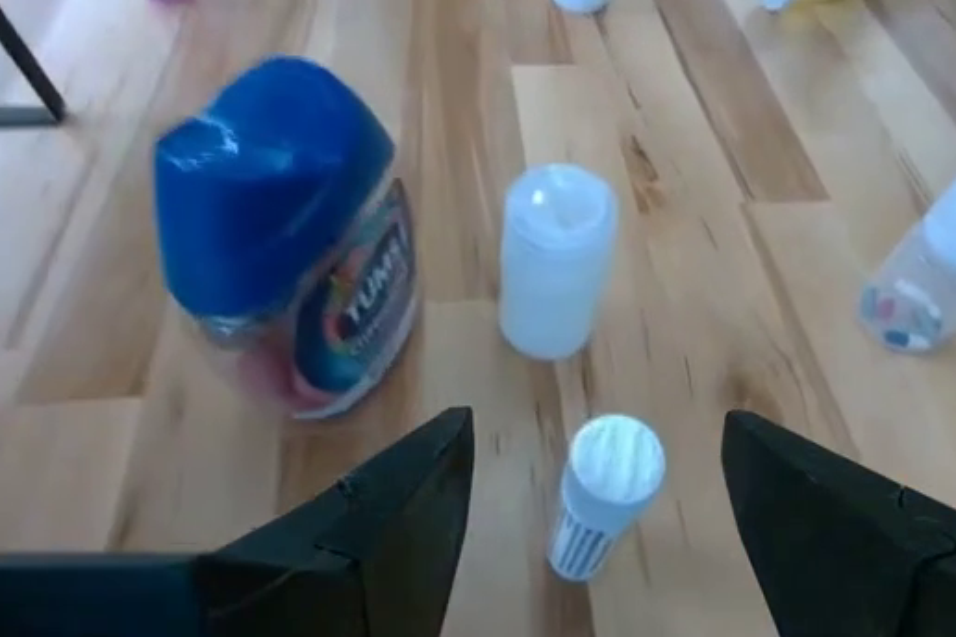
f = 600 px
> In the robot's wrist image, does the tool tip move up or down to aim at the blue bottle at (291, 232)?
(a) down
(b) up
b
> In this image, is the frosted white bottle at (553, 260) less than 100 mm from the tips of the fingers?
(a) Yes
(b) No
a
> The small white vial at (597, 495) — how much sideways and how much up or down to line up in millimeters?
left by 3 mm / down by 10 mm
> Project the fingertip-to-blue bottle at (291, 232) vector onto the approach axis: how long is it?
(a) 68 mm
(b) 314 mm
(c) 32 mm
(d) 146 mm
c
